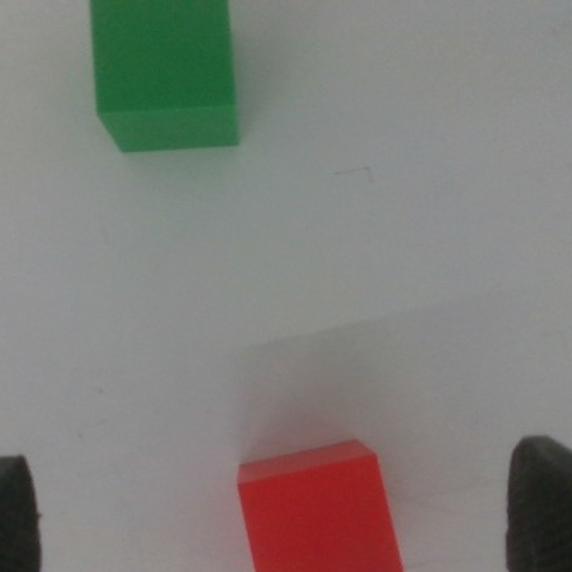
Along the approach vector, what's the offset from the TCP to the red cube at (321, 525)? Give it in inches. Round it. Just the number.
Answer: 4
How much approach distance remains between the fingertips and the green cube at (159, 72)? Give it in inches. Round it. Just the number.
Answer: 6
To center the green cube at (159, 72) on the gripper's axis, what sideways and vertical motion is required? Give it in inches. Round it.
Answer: left: 1 and up: 2
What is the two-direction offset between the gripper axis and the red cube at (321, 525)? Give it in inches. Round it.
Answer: right: 1 and down: 3
